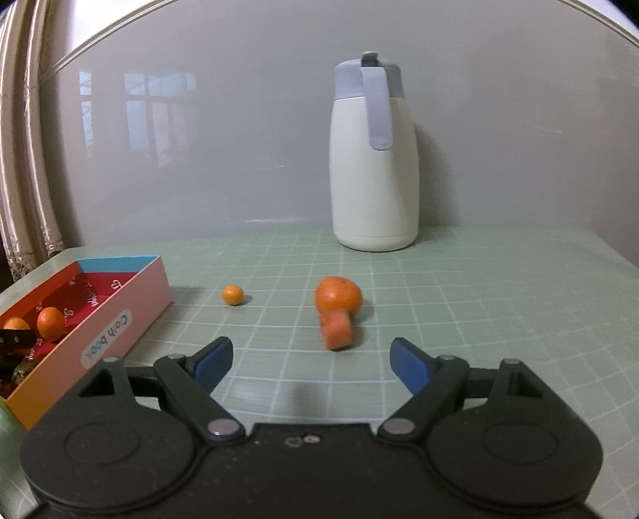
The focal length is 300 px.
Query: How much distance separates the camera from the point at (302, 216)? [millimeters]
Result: About 535 mm.
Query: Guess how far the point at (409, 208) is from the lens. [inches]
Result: Roughly 15.3 in from the viewpoint.
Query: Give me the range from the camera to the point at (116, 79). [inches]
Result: 17.7 in from the camera.
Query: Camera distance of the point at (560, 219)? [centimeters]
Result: Around 44.8 cm.
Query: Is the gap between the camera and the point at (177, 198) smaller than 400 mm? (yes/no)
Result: No
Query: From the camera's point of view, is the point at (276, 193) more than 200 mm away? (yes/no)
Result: Yes
